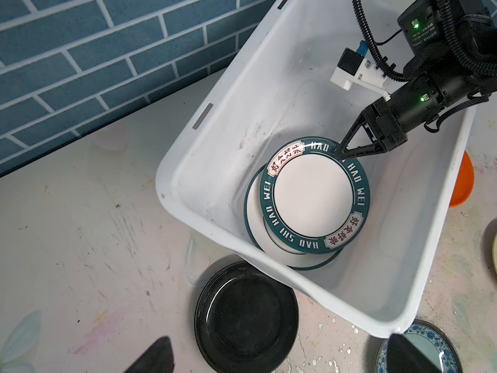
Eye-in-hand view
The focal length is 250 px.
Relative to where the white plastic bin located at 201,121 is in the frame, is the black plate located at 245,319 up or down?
Down.
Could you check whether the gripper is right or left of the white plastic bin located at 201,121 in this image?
Right.
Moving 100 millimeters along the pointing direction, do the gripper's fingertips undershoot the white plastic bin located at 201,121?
Yes.
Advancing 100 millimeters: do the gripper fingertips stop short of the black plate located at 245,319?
Yes.
